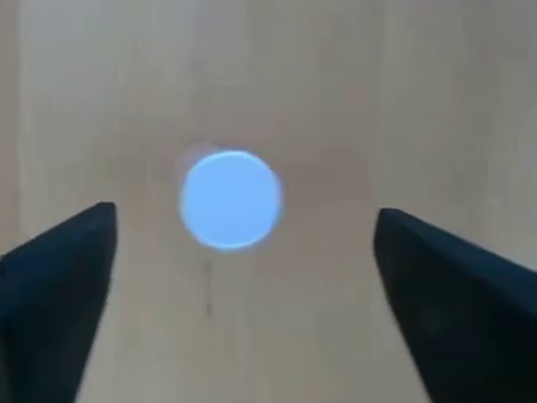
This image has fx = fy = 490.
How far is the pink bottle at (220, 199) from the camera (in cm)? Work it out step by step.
Real size ≈ 2.8 cm
Edges: (179, 199), (282, 199)
Size in the image = 282 - 179 = 103 px
Distance from the camera = focal length * real size / size in the image = 490 * 2.8 / 103 = 13.3 cm
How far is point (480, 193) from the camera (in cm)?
20.0
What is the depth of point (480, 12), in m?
0.20
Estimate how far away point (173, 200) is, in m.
0.19
